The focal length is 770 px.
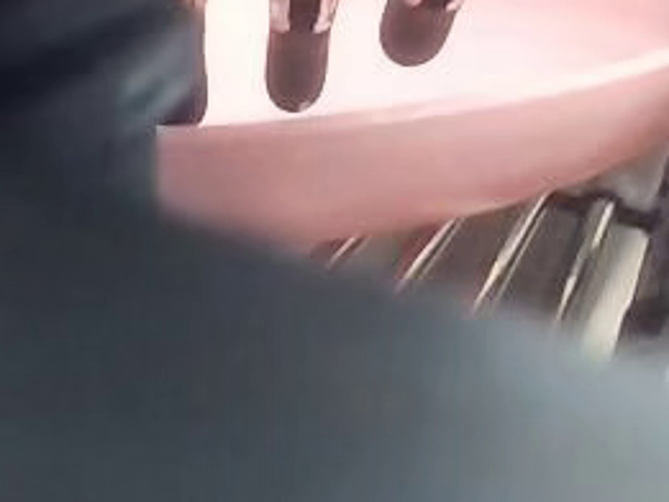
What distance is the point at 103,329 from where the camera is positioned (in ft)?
0.13

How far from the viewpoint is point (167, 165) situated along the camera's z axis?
8.2 cm

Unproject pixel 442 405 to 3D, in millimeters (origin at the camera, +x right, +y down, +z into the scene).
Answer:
(5, 8, 39)

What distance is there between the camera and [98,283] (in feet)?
0.13

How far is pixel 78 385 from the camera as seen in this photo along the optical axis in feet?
0.12

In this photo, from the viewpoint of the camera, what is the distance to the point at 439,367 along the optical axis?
0.131 ft

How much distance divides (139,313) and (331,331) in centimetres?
1.0

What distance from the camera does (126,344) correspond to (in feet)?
0.13

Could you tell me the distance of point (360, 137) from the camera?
0.300 ft

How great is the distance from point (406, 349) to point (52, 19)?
0.03 meters

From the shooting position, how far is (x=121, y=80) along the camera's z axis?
0.192ft

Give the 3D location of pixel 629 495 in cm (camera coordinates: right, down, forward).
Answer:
(1.3, 1.1, 3.9)

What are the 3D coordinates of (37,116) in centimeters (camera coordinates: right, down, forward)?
(-2.2, -1.0, 5.5)

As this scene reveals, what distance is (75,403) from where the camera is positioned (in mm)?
36
